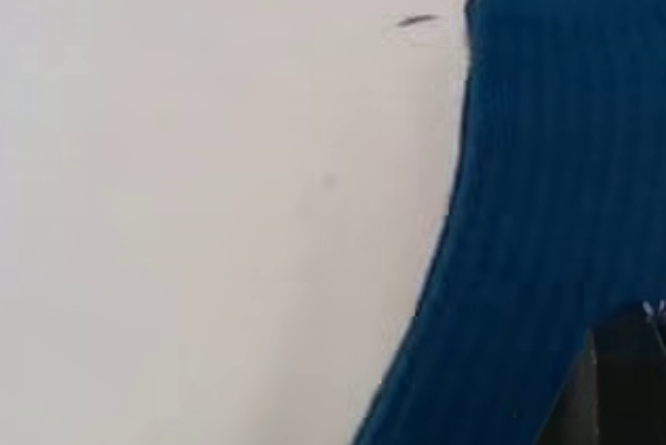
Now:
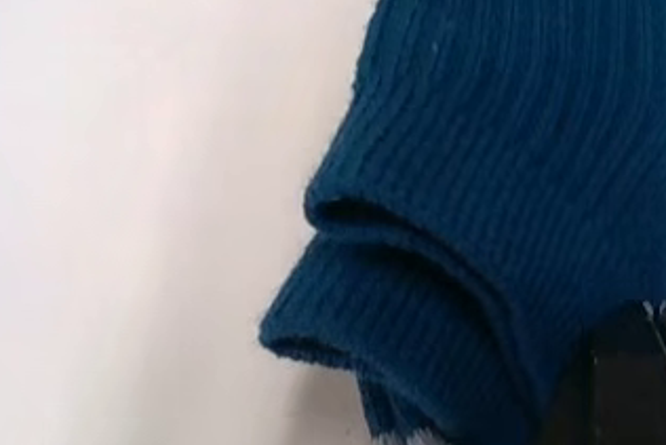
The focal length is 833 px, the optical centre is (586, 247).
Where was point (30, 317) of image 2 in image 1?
out of view
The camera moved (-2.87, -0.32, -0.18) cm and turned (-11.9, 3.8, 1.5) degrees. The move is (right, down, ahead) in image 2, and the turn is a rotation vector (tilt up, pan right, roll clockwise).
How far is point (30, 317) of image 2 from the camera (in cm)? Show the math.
In image 1: out of view, so can't triangulate
Depth by eye ≈ 10.6 cm
